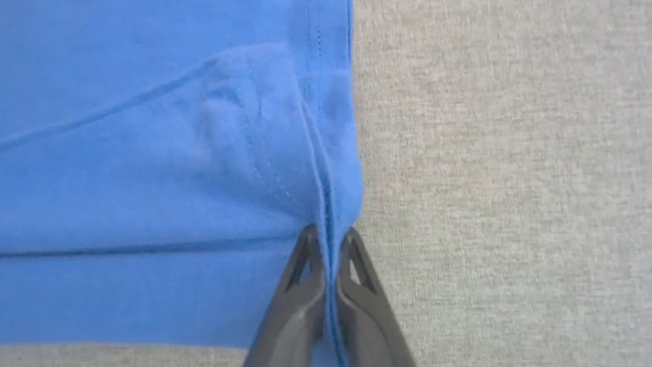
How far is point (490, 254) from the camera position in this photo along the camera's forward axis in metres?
0.147

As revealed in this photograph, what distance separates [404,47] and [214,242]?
0.113 metres

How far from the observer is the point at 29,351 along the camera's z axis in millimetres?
161

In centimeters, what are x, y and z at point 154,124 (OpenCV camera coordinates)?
(-7.1, -2.4, 15.3)

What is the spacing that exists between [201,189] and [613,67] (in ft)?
0.572

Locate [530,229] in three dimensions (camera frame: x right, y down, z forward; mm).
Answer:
(80, 18, 147)

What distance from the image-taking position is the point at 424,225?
0.493 ft

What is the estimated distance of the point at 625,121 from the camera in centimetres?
15.1

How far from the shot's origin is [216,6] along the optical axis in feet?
0.538

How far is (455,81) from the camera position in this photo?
0.158m

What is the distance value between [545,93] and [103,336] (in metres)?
0.213

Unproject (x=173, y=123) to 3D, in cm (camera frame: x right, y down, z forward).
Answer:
(-6.2, -2.4, 15.1)

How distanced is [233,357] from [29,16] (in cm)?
18.2

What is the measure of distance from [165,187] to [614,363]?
0.616ft

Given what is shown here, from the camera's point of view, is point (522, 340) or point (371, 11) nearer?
point (522, 340)

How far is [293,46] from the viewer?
15.4 centimetres

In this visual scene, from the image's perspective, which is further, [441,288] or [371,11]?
[371,11]

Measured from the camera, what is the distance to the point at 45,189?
0.505ft

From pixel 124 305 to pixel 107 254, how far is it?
0.90 inches

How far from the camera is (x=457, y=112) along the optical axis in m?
0.156
